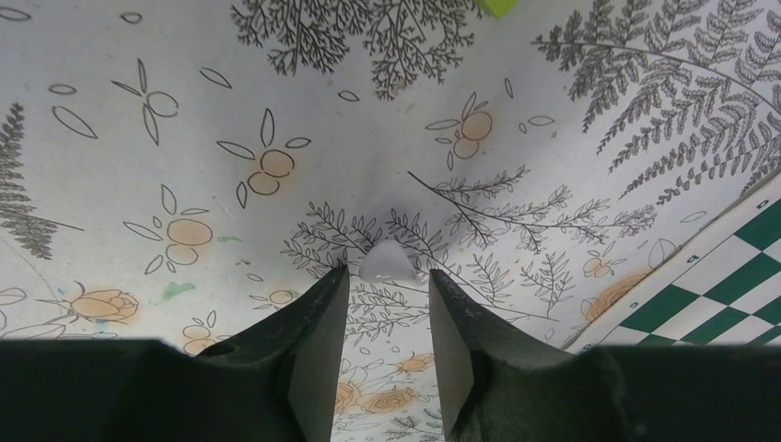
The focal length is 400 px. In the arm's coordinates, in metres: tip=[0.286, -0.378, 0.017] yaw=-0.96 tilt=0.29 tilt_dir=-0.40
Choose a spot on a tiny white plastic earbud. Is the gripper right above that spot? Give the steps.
Tiny white plastic earbud: at (386, 266)
Where the gripper would land: (384, 269)
Error right in the image ~ 0.000 m
Error up in the image ~ 0.002 m
Image right, in the arm's axes = (cos(yaw), sin(yaw)) = (cos(-0.96), sin(-0.96)) = (0.574, -0.819)
Image up, in the arm's axes = (-sin(yaw), cos(yaw)) = (0.819, 0.574)
Move = error right * image right + error up * image up = 0.000 * (0.574, -0.819) + 0.002 * (0.819, 0.574) = (0.002, 0.001) m
New position = tip + move = (0.286, -0.378) + (0.002, 0.001) = (0.288, -0.377) m
Length of the move = sqrt(0.002**2 + 0.001**2) = 0.002 m
Lined up (within 0.02 m)? 0.002 < 0.02, so yes
